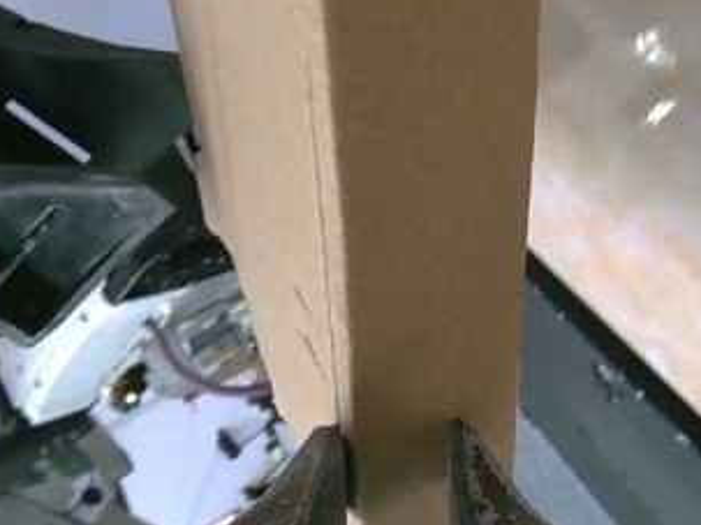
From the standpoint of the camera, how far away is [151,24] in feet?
2.592

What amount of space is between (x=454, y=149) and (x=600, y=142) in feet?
0.464

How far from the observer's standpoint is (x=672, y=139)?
0.687 ft

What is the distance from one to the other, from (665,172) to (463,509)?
0.467 ft

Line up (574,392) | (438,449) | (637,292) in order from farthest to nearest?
(574,392)
(637,292)
(438,449)

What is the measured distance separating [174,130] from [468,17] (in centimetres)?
24.6

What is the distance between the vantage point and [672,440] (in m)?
0.298

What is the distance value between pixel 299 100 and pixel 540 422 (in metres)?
0.340

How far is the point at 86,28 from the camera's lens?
771mm

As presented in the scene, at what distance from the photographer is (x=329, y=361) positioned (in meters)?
0.136

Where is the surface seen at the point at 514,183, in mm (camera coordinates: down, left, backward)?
(-10, -22, -121)

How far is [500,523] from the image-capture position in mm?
96

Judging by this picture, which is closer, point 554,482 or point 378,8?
point 378,8

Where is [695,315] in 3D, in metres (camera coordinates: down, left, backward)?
(0.015, -0.095, -0.243)

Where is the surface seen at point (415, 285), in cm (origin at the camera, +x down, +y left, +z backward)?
(0.3, -0.9, -12.5)

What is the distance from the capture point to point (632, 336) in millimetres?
291

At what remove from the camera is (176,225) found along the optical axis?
1.522ft

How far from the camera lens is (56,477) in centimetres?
100.5

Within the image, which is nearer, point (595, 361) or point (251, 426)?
point (595, 361)

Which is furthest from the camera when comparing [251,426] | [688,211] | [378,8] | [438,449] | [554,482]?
[251,426]

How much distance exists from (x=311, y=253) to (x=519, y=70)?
0.042 m

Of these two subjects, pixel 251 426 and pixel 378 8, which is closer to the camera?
pixel 378 8

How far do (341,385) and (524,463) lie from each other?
16.02 inches
